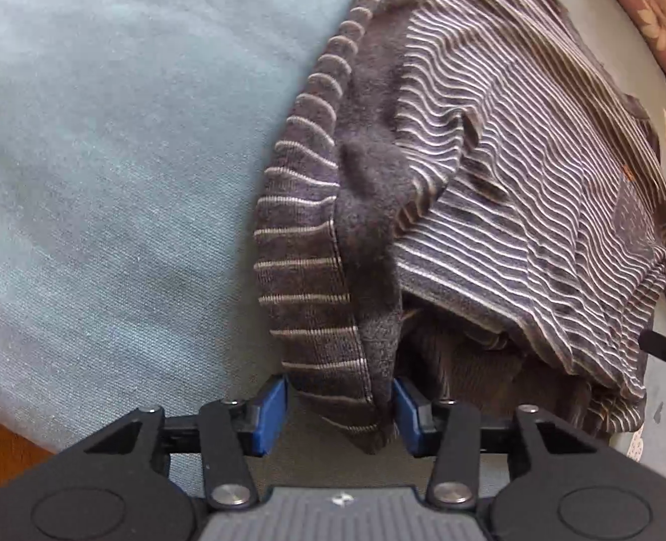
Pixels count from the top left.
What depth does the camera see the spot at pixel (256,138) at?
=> About 17.2 centimeters.
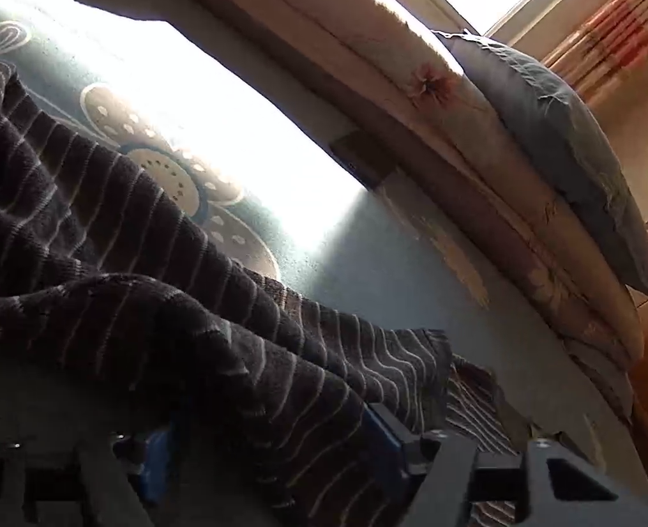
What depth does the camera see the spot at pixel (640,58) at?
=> About 185.6 centimeters.
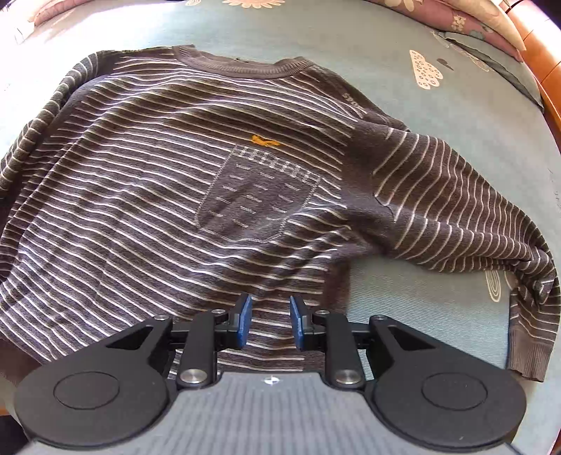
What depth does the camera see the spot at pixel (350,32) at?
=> About 35.4 centimeters.
